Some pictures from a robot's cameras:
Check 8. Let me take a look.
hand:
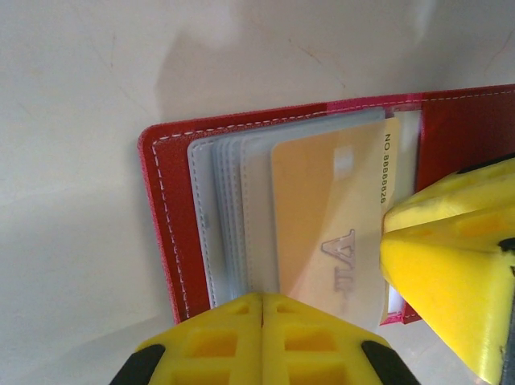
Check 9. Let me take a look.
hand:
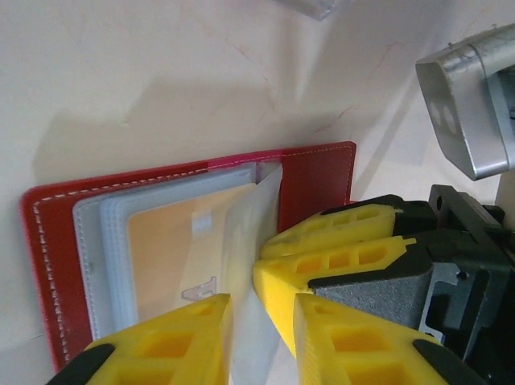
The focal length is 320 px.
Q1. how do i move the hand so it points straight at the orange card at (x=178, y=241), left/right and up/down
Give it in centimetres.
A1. About 2.9 centimeters to the left and 0.9 centimeters up.

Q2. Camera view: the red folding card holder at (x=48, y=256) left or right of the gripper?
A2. That's left.

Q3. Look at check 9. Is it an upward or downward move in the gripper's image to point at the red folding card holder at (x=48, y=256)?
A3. Move up in the image.

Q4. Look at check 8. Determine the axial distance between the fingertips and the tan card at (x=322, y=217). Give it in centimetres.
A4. 1.8 centimeters or so.

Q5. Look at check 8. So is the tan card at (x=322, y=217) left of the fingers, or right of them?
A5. Right, as far as I can tell.

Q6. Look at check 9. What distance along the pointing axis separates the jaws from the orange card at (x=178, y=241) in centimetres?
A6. 2.2 centimeters along the approach axis.

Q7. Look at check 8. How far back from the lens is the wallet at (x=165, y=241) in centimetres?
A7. Estimated at 8.3 centimeters.

